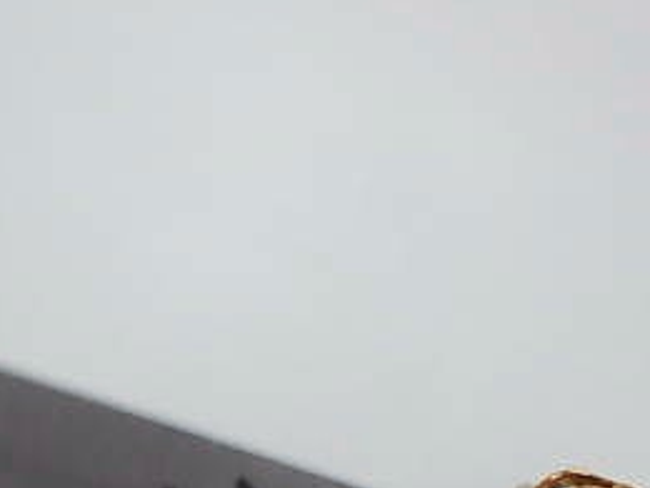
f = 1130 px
**Guess how far the surface at (x=441, y=249) is from the lens. Measure in inches.**
30.2

**For this image, determine the depth of the surface at (x=106, y=304). Measure in inches.**
28.9

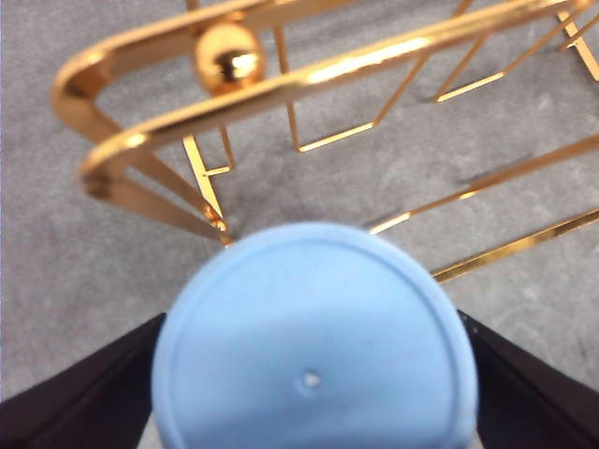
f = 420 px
**Guess how far the surface at (x=303, y=165) is from the lens. Measure in inches.**
9.1

**For this image, determine the depth of the surface at (x=17, y=172). Measure in inches.**
8.8

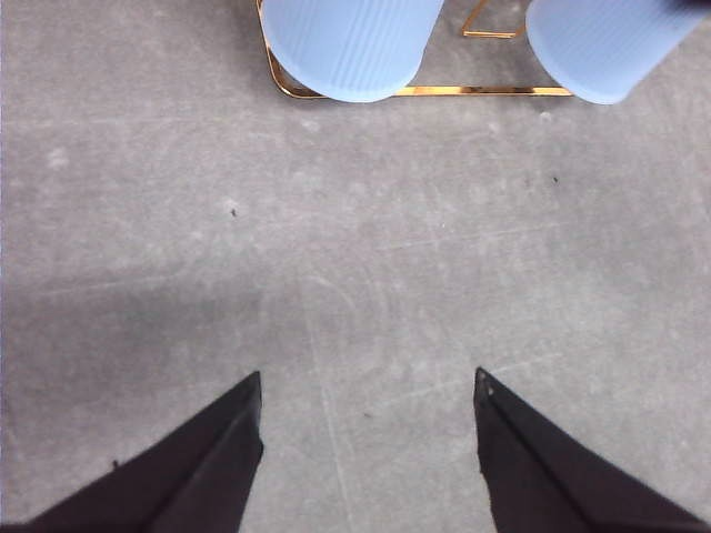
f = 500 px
**Guess how far the surface at (x=674, y=491) is from the lens. Measure in inches.**
12.4

**For this image, determine the depth of the surface at (x=468, y=390). Measure in inches.**
11.0

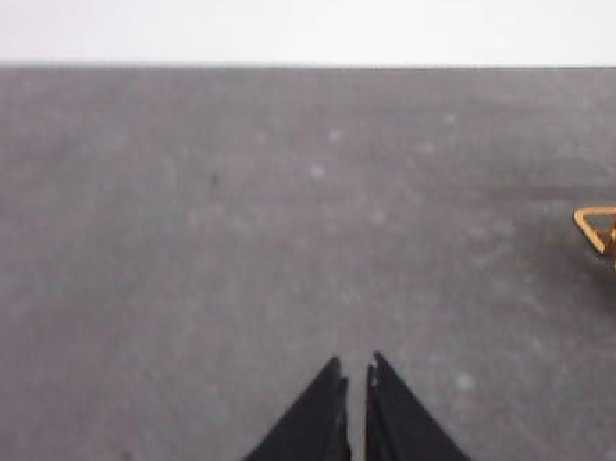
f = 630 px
**Guess how far the surface at (x=79, y=115) is from the lens. Measure in inches.**
23.0

**For this image, determine the depth of the surface at (x=250, y=6). Measure in inches.**
26.8

